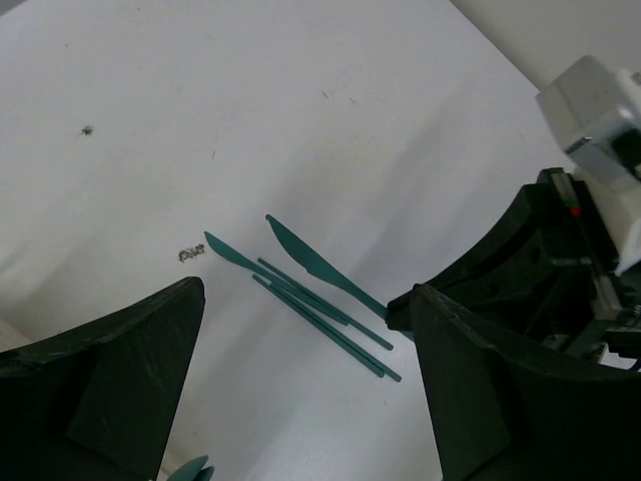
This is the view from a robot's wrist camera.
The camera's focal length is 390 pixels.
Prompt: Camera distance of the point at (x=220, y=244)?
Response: 43.0 centimeters.

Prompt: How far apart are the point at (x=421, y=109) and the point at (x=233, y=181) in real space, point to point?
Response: 28.6 centimeters.

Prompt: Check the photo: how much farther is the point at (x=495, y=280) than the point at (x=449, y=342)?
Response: 10.1 centimeters.

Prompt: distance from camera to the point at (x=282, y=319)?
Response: 43.4 centimeters.

